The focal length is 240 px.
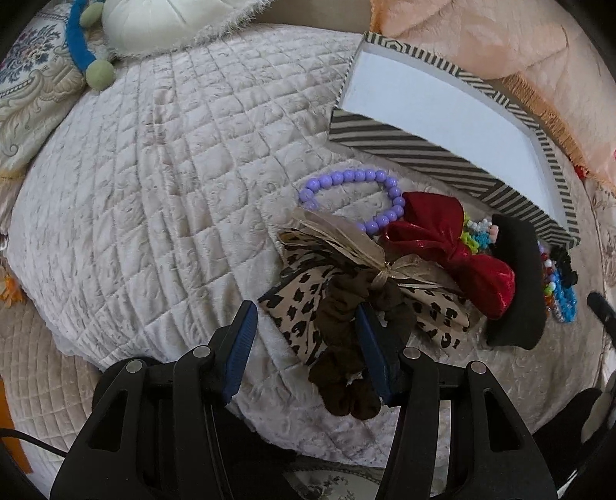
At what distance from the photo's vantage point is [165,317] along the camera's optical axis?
0.433 feet

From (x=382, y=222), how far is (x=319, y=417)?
13.1 centimetres

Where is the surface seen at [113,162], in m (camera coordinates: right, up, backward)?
(-0.191, 0.089, -0.167)

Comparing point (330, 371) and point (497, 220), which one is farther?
point (497, 220)

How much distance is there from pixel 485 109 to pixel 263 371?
0.43 metres

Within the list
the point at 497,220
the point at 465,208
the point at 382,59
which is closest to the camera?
the point at 497,220

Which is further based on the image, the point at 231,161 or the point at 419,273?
the point at 231,161

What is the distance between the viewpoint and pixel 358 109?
19.4 cm

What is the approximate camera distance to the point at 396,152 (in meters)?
0.16

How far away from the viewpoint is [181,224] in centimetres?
14.8

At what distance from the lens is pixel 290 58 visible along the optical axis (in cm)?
23.3

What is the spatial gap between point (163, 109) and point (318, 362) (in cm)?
27.6

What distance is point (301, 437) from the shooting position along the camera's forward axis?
0.12 meters

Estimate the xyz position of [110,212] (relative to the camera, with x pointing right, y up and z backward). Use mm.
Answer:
(-164, 34, -149)

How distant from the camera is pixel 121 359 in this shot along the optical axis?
128 mm

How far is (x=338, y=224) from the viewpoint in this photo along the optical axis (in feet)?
0.39

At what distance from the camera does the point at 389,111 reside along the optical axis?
0.20 metres

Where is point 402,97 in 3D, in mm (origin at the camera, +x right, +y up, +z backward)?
(110, 174, -209)

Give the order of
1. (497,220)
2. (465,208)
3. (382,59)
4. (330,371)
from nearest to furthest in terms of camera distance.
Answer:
(330,371)
(497,220)
(465,208)
(382,59)

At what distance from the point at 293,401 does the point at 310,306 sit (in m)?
0.06

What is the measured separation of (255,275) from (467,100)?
364 mm

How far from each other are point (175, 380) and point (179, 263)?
0.314 ft
